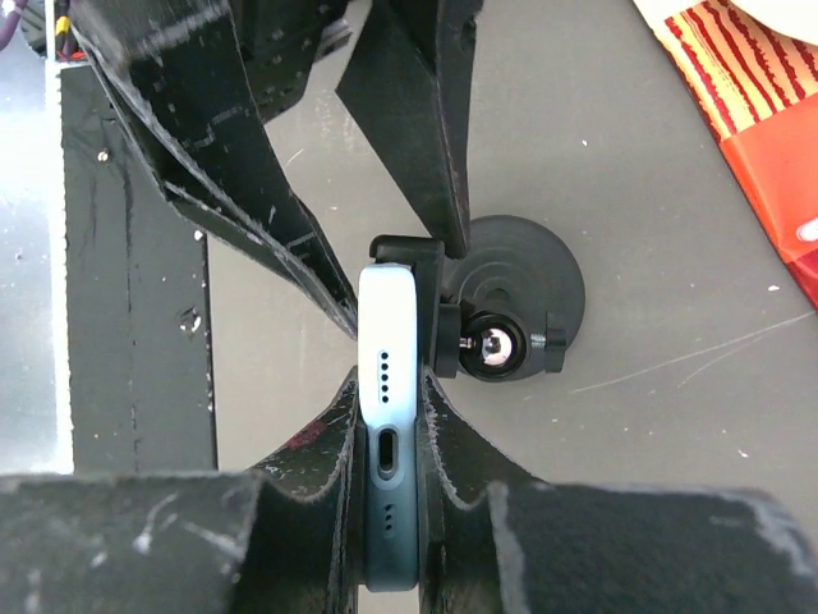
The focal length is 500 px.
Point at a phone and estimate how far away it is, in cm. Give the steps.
Position in the image: (387, 299)
Edge pixels: (388, 264), (388, 590)
Span in pixels = 590 − 264 = 326 px
Physical span ≈ 7.0 cm
Depth = focal length × physical span / span in pixels = 500 × 7.0 / 326 = 10.7 cm
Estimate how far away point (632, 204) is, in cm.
34.6
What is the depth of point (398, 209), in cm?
36.7
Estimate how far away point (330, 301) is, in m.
0.15
